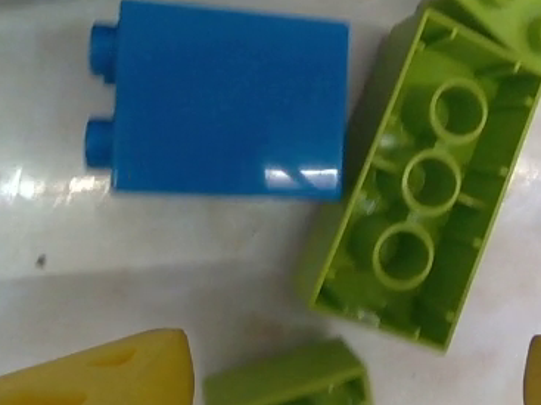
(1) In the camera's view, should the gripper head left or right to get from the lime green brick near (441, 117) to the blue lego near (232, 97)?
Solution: Left.
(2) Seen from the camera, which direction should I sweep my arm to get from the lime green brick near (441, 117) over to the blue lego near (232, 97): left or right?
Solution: Left.
